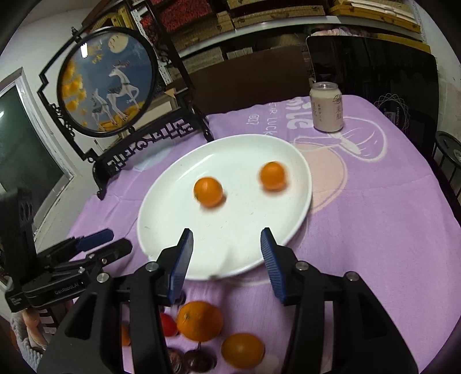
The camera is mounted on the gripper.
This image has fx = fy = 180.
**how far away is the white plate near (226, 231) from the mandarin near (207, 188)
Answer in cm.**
6.1 centimeters

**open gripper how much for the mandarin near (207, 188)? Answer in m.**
0.042 meters

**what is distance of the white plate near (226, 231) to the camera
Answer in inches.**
8.5 inches

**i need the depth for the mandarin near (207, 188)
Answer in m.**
0.231 meters

